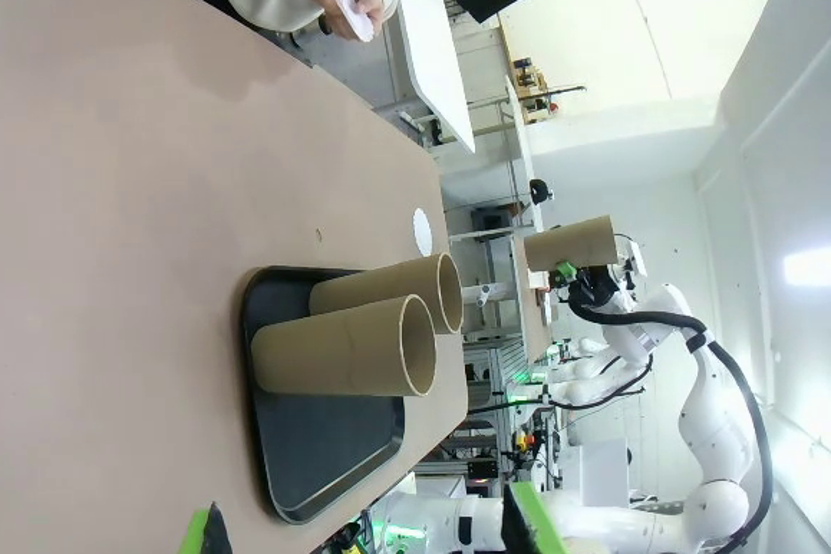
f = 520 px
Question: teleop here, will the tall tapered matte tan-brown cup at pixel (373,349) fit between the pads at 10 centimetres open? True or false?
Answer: True

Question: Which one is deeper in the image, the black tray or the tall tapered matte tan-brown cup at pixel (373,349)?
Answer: black tray

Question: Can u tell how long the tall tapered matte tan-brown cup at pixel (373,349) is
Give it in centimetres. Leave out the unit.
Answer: 17.0

